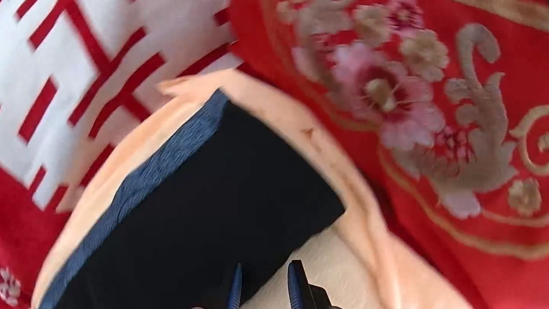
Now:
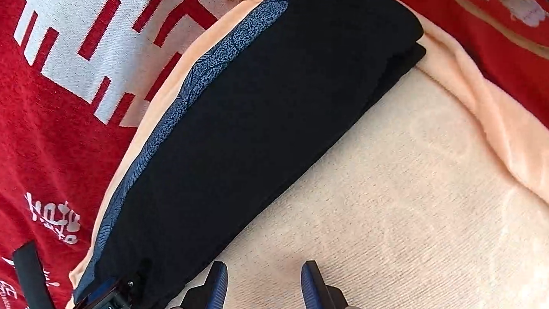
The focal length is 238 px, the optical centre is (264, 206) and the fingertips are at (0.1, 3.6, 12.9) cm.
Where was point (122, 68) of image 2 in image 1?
[57, 157]
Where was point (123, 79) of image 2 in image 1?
[60, 168]
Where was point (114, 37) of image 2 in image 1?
[51, 123]
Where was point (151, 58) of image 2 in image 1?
[86, 147]
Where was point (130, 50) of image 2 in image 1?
[64, 139]
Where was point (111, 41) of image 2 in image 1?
[49, 128]
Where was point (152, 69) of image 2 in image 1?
[86, 158]
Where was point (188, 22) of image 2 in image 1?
[122, 113]
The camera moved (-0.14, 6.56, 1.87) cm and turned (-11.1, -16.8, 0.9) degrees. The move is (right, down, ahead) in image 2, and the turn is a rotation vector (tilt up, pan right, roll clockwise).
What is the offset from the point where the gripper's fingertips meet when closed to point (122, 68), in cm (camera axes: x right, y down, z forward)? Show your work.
Match in image 1: (57, 157)
Lens distortion: too large to triangulate
Depth ≈ 18.8 cm
Right of the camera ≈ -15.3 cm
Down from the camera ≈ -14.8 cm
From the fingertips = (right, down, depth) − fingertips = (-15.3, -14.8, 18.8) − (0.1, 3.6, 12.9) = (-15.4, -18.4, 5.9) cm
Between the fingers? no
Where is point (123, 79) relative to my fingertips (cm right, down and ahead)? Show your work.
Match in image 1: (60, 168)
Lens distortion: too large to triangulate
Depth ≈ 20.1 cm
Right of the camera ≈ -15.6 cm
Down from the camera ≈ -14.0 cm
From the fingertips = (right, down, depth) − fingertips = (-15.6, -14.0, 20.1) − (0.1, 3.6, 12.9) = (-15.7, -17.6, 7.2) cm
Between the fingers? no
